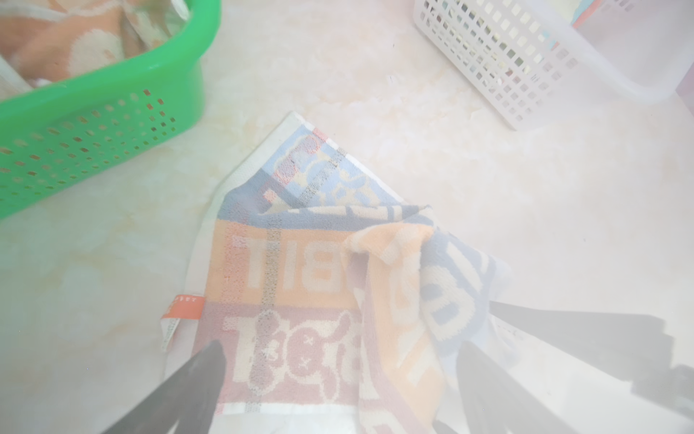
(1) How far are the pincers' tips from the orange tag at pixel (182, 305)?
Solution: 140 mm.
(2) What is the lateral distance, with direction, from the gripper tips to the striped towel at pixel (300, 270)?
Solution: 30 mm to the left.
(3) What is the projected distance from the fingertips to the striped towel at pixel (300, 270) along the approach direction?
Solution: 99 mm.
